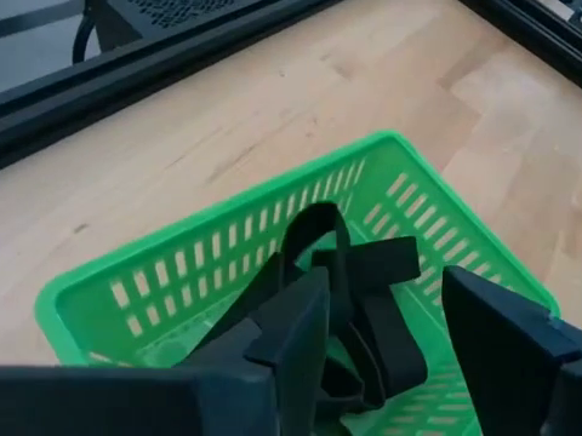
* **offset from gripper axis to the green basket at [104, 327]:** left 95 millimetres, then down 25 millimetres
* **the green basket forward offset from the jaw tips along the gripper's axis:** 17 millimetres
